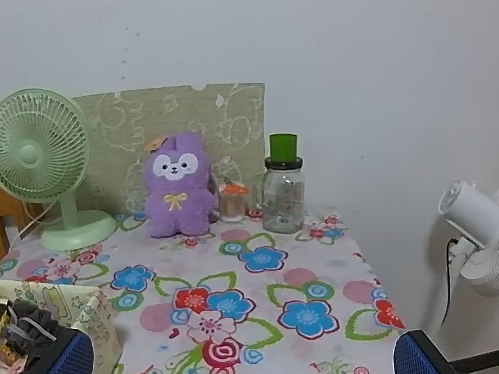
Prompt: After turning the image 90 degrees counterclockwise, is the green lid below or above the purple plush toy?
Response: above

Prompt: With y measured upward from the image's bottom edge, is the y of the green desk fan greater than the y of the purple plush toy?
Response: yes

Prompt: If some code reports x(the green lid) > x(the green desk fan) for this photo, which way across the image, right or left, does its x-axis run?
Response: right

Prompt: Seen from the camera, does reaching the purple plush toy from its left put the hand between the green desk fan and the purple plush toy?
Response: yes

